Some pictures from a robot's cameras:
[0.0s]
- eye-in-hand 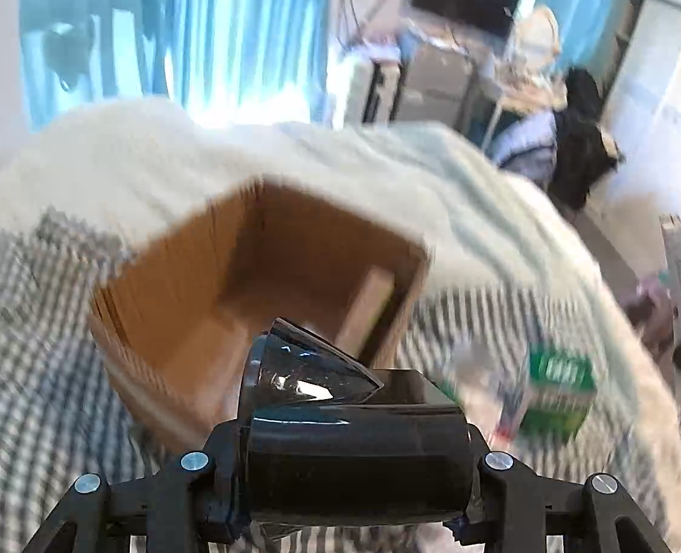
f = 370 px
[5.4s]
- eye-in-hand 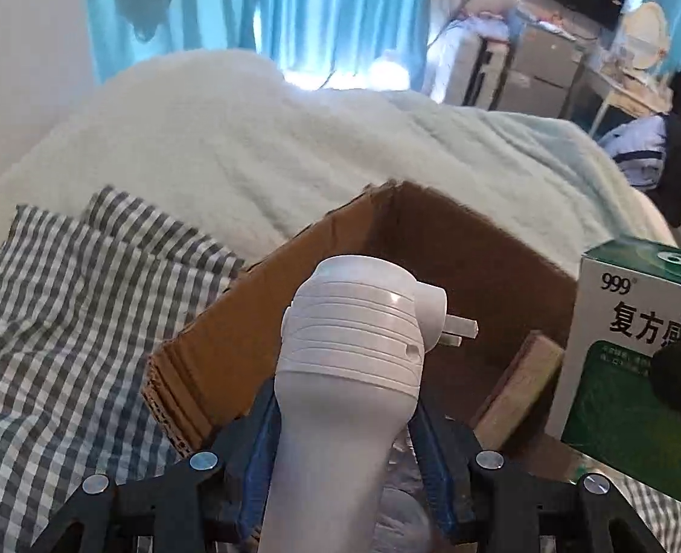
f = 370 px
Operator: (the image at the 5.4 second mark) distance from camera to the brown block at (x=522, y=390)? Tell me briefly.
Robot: 24.1cm from the camera.
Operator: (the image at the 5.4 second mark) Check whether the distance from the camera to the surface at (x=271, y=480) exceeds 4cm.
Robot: Yep
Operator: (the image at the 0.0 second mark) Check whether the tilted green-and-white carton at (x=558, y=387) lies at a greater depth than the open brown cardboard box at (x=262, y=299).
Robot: Nope
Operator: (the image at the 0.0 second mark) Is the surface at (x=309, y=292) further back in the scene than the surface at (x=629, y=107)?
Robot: Nope
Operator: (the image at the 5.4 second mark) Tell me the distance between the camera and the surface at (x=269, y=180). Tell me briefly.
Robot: 48.6cm, roughly.
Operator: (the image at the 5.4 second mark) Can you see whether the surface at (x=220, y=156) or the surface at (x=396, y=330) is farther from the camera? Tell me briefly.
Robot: Probably the surface at (x=220, y=156).
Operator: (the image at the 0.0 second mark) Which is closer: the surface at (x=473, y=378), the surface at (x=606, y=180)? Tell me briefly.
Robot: The surface at (x=473, y=378).
